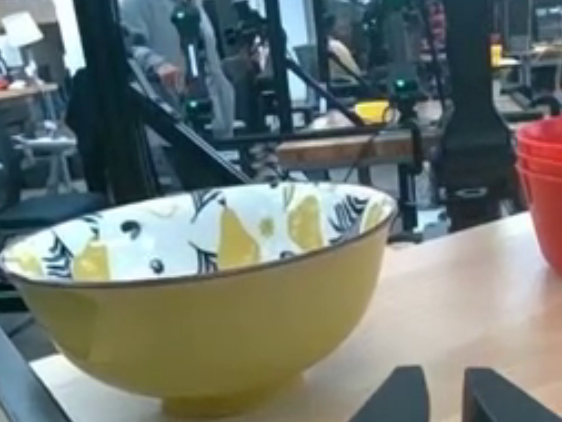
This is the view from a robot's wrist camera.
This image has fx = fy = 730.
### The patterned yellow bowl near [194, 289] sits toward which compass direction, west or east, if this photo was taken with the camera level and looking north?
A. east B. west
B

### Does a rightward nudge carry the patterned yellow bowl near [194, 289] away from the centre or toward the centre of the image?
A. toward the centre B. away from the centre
A

